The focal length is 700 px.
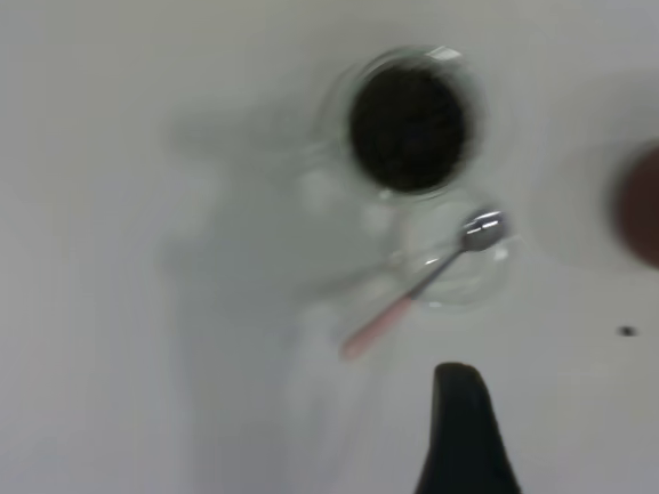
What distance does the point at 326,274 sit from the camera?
500 millimetres

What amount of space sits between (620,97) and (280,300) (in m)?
0.283

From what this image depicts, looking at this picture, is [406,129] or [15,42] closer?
[406,129]

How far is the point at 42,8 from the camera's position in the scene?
474 mm

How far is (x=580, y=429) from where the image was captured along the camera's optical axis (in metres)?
0.519

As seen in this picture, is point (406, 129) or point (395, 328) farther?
point (395, 328)

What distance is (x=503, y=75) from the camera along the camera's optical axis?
0.494m

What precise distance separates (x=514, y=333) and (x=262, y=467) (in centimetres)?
20.8

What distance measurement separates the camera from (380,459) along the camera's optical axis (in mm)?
513

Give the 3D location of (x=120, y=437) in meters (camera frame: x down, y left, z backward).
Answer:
(0.135, 0.147, -0.500)

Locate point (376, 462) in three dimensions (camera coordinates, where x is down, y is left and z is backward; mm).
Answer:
(159, -34, -512)

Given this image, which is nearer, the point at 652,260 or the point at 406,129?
the point at 406,129

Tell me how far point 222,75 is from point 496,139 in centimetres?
19.7

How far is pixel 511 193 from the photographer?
50.1 centimetres

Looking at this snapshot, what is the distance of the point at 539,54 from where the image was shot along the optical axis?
49.4cm

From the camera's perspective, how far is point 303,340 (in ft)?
1.650

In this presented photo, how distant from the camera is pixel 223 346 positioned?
1.640 ft

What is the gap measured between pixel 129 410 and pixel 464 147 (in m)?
0.294

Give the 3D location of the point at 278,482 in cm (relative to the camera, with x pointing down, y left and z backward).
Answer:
(17.1, 3.7, -50.9)

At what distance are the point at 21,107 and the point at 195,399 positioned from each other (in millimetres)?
232
